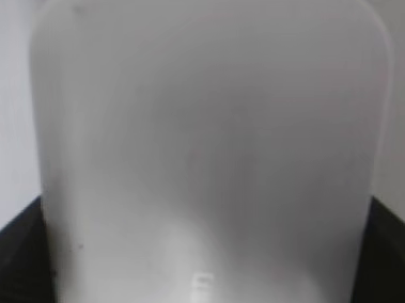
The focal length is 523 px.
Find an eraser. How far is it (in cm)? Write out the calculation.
Position in the image: (203, 229)
Edges: (41, 175), (372, 175)
Apparent size = 372 - 41 = 331 px
Actual size ≈ 6.1 cm
Distance = focal length * actual size / apparent size = 523 * 6.1 / 331 = 9.6 cm
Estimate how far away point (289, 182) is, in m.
0.10
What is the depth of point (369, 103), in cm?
9.2
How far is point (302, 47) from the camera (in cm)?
8.8
